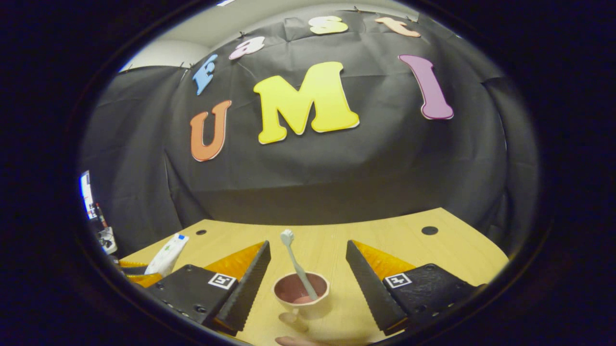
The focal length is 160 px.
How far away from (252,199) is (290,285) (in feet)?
1.37

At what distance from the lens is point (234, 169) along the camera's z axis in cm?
54.7

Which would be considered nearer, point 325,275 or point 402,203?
point 325,275

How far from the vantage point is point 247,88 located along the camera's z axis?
50.4 cm

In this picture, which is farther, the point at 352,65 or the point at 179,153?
the point at 179,153

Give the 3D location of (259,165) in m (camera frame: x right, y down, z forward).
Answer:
(-0.177, -0.048, 0.524)

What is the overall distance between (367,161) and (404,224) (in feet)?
0.87

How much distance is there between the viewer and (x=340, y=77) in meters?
0.41

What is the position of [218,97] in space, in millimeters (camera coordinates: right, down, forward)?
(-438, -433, 547)

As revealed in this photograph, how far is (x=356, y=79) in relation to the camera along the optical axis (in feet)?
1.30

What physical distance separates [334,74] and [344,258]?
2.082 feet

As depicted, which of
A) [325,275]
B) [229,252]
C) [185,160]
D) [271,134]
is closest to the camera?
[325,275]

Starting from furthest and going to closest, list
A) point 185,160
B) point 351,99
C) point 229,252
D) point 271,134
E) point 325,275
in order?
point 185,160 → point 271,134 → point 351,99 → point 229,252 → point 325,275

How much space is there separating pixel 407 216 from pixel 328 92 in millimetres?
549

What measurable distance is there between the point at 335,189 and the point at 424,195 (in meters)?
0.32

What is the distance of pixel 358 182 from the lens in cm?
46.2

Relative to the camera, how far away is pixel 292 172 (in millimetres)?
501

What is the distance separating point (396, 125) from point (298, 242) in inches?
19.81

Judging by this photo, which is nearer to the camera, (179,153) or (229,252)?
(229,252)

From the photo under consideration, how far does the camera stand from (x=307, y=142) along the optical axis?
1.567 ft

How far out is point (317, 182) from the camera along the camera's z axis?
1.604 ft

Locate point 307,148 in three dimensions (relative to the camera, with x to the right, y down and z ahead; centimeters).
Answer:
(-0.8, -10.1, 48.0)

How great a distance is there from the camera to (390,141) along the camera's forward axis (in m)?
0.41
